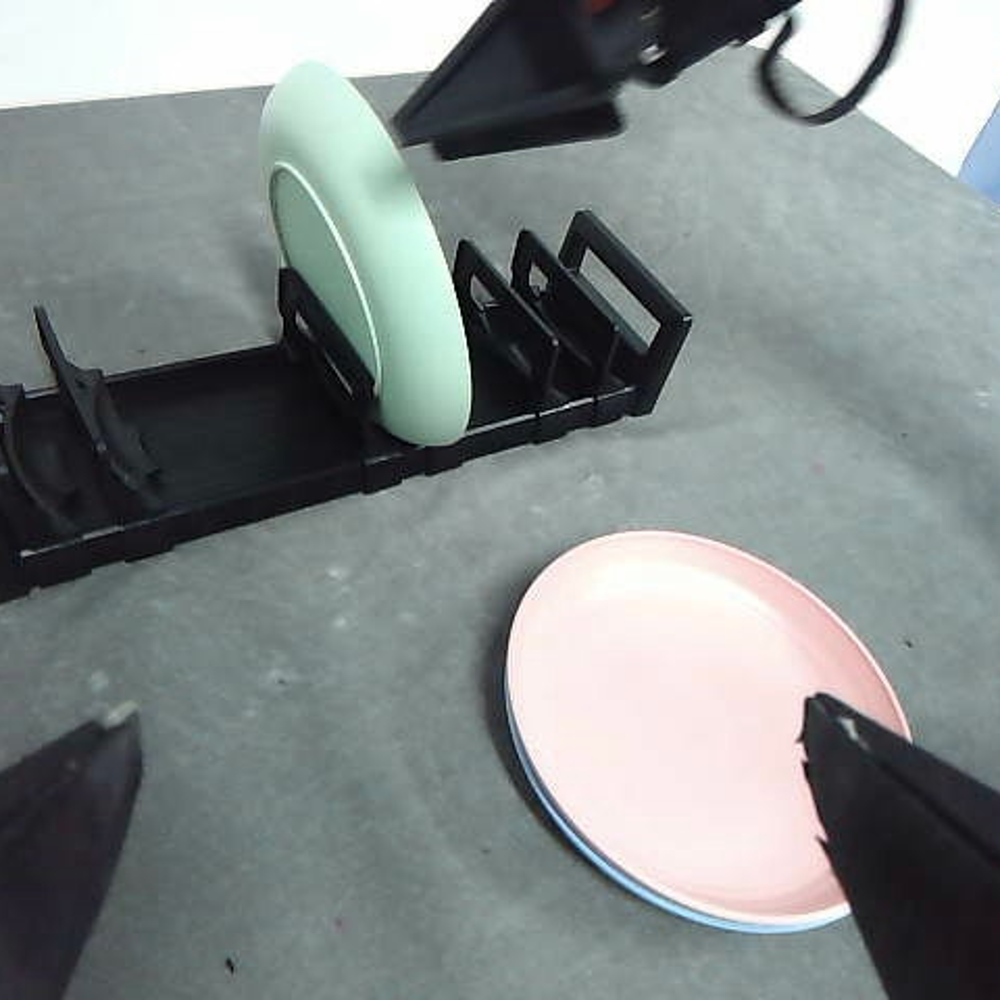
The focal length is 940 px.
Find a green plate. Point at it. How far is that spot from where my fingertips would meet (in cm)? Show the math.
Where the fingertips would meet: pixel (482, 728), depth ~ 12.3 cm
Green plate: pixel (355, 228), depth ~ 40.5 cm
Forward = object depth - fingertip depth = 40.5 - 12.3 = 28.2 cm
Right of the fingertips ~ -5.2 cm
Down from the fingertips ~ -14.7 cm
Total distance = sqrt(forward**2 + right**2 + down**2) = sqrt(28.2**2 + (-5.2)**2 + (-14.7)**2) = 32.2 cm
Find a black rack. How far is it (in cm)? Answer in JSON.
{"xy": [94, 469], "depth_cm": 48.3}
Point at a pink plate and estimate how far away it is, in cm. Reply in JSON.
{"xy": [663, 665], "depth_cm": 48.6}
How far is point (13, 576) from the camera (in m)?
0.43
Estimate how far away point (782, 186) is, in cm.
87.8
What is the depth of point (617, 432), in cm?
60.9
